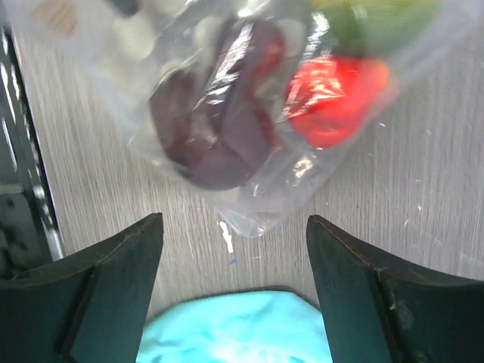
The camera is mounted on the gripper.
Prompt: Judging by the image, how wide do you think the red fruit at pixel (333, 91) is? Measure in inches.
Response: 2.2 in

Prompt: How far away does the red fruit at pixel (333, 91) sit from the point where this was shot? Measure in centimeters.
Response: 18.9 cm

